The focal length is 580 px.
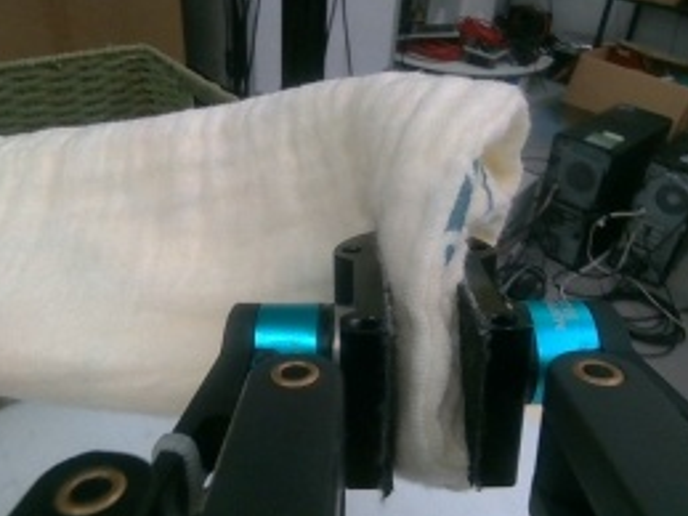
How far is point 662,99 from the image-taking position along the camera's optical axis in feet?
7.230

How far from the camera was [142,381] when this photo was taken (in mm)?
146

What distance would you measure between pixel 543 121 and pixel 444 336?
8.874ft

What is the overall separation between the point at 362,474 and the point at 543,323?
0.109 feet

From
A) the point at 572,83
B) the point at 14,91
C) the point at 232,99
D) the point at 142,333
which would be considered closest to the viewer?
the point at 142,333

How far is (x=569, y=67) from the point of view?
288.5cm

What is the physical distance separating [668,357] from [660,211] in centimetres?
38.4

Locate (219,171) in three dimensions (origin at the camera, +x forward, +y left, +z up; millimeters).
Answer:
(149, 32, 22)

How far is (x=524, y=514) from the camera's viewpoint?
12.04 inches

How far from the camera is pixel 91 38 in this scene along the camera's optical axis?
1710mm

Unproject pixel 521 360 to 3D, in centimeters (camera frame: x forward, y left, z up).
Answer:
(7.7, -2.4, -1.4)

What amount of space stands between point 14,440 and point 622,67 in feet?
8.223

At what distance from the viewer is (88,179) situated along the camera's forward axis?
0.162 m

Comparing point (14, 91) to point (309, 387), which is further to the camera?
point (14, 91)

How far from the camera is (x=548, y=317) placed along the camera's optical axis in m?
0.080

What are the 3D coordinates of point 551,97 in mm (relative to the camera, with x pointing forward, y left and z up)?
(2801, -1010, 783)

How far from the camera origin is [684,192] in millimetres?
1440

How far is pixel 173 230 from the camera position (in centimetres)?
15.3

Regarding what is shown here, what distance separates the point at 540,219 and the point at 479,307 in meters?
1.660

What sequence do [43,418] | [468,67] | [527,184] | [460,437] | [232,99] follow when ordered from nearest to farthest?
[460,437]
[43,418]
[232,99]
[527,184]
[468,67]

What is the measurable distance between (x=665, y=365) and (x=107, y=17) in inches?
70.08

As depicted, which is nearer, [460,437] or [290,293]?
[460,437]

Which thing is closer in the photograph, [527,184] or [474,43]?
[527,184]
